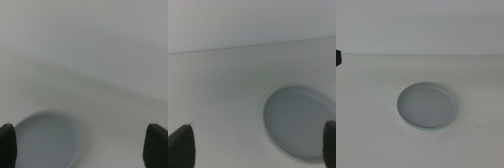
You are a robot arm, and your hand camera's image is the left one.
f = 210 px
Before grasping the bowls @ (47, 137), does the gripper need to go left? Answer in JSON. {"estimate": true}
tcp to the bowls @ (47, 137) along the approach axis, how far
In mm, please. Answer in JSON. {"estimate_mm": 362}
